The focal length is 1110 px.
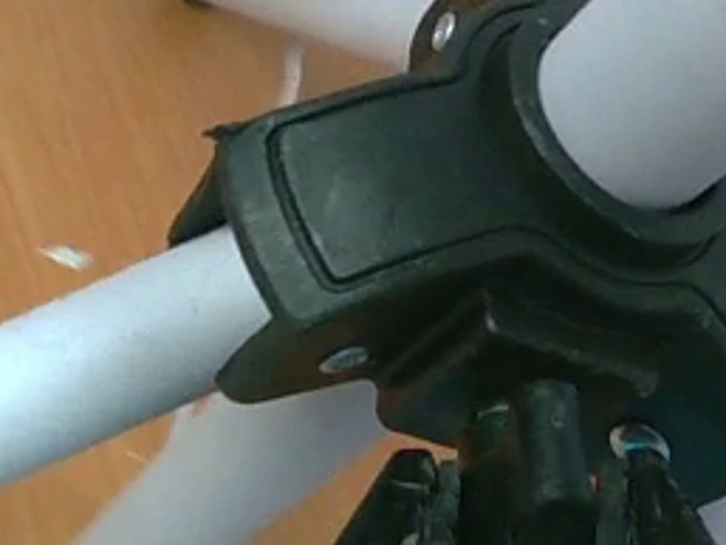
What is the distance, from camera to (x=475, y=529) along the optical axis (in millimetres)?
89

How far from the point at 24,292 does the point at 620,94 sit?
0.28 metres

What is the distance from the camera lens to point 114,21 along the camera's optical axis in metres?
0.39

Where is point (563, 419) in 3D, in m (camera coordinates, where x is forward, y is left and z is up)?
(0.088, -0.016, -0.011)

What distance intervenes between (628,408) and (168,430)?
24.9 centimetres

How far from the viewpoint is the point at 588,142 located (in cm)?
8.7

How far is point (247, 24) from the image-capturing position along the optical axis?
1.372ft

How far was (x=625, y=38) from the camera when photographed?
83mm

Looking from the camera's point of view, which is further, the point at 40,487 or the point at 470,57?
the point at 40,487

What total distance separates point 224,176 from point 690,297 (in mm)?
40

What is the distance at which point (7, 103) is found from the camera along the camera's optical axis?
1.172 ft

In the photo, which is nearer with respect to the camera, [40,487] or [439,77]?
[439,77]

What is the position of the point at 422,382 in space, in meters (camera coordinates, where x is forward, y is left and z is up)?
(0.094, -0.005, -0.009)

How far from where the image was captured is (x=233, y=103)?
398 mm

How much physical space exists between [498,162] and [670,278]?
0.058 ft

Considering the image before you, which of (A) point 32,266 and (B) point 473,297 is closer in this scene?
(B) point 473,297

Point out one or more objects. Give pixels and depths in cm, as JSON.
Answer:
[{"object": "tripod hub", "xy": [512, 218], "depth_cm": 8.7}]

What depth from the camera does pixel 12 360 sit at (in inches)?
3.94
